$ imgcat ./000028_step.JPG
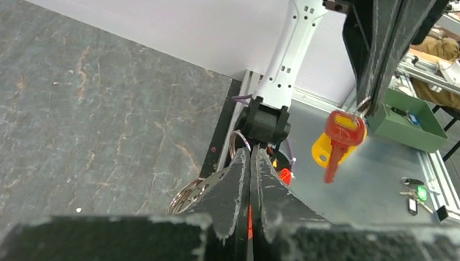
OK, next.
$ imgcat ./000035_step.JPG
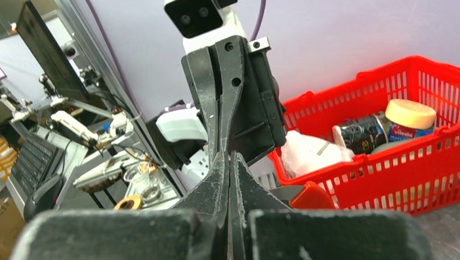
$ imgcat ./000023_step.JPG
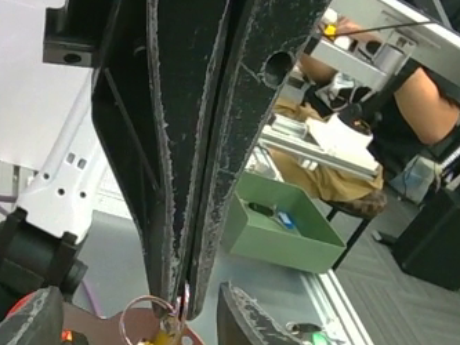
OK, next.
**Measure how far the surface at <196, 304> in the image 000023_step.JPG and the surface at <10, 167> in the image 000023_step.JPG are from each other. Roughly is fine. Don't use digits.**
twenty-eight inches

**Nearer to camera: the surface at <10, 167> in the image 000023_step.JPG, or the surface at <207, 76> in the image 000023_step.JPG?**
the surface at <207, 76> in the image 000023_step.JPG

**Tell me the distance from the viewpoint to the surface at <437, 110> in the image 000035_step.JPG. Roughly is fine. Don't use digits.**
twenty-seven inches

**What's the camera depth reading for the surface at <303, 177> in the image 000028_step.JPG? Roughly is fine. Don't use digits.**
twenty-seven inches

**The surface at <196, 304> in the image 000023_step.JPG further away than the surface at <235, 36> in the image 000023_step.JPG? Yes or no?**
yes

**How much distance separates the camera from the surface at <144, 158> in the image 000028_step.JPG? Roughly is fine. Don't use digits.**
twenty-four inches

